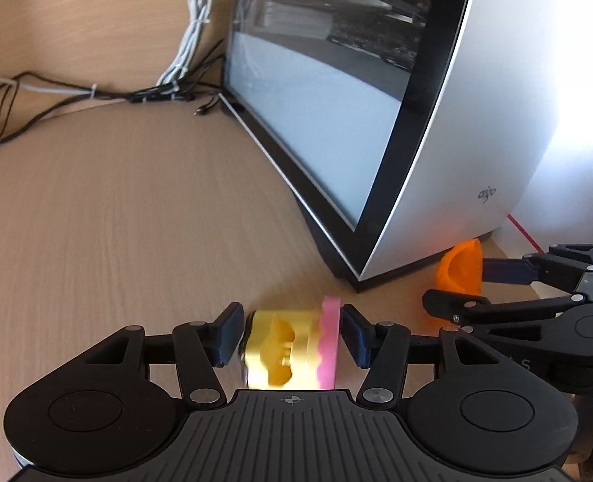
the spot at x=183, y=7 z-depth - 29 cm
the spot at x=468, y=30 vs the spot at x=505, y=145 nearer - The spot at x=468, y=30
excess range of the spot at x=114, y=284 relative to the spot at x=429, y=150 - 4 cm
range to the spot at x=295, y=239 - 21 cm
straight-line distance the spot at x=183, y=7 to the spot at x=429, y=150 - 41 cm
the spot at x=520, y=149 depth - 17 cm
distance from the spot at x=114, y=284 to the spot at x=468, y=30 - 23 cm
